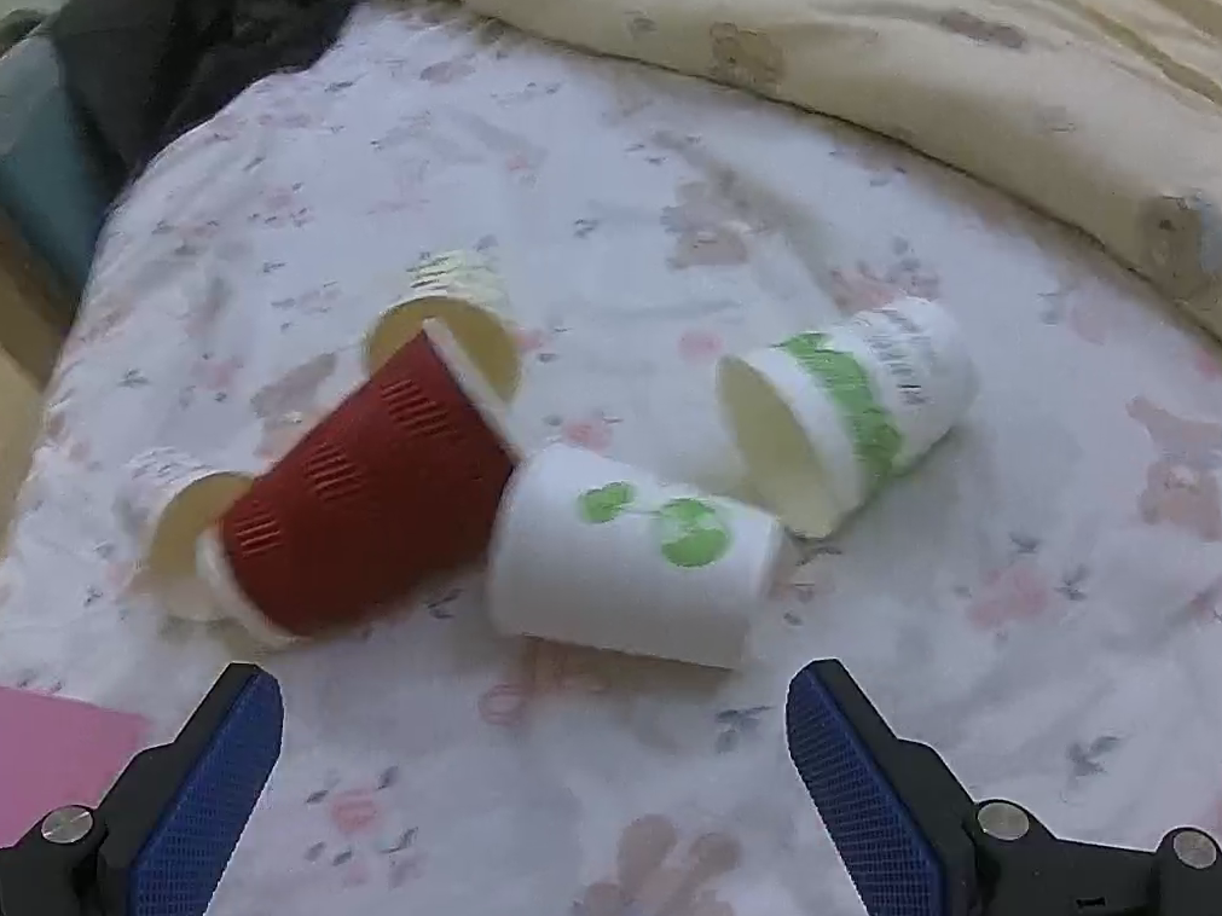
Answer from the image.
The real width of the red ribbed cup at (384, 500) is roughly 7.2 centimetres.
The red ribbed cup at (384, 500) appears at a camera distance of 25.6 centimetres.
